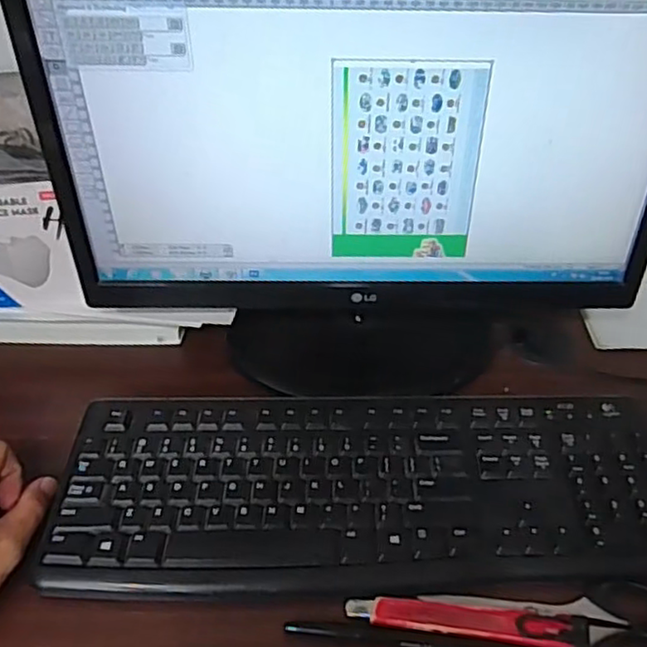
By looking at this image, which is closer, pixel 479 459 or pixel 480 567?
pixel 480 567

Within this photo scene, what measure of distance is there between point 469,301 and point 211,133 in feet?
0.989

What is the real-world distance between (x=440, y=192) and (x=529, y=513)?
0.760 feet

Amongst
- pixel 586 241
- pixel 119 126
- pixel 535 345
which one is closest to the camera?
pixel 119 126

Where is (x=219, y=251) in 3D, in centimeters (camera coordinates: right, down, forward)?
(-7.8, -5.5, 48.6)

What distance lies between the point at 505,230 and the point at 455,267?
0.047 meters

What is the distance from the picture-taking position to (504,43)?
383mm

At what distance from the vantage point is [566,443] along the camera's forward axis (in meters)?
0.479

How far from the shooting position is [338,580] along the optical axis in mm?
414

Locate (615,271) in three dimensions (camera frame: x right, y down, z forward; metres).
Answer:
(0.227, -0.040, 0.485)

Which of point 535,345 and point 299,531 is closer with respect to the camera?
point 299,531

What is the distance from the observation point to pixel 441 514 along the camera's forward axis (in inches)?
17.23

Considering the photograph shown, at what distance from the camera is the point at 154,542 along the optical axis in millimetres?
427

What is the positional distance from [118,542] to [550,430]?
1.048ft

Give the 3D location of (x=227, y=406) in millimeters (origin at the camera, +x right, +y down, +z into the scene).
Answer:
(-75, 65, 512)

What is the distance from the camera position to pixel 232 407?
1.674ft

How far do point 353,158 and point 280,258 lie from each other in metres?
0.096

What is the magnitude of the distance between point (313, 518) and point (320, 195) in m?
0.223

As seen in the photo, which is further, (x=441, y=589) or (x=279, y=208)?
(x=279, y=208)

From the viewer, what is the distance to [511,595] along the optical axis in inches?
16.15

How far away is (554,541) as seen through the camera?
424mm

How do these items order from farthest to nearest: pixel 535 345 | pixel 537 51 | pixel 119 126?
pixel 535 345, pixel 119 126, pixel 537 51

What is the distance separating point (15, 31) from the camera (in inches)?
15.16
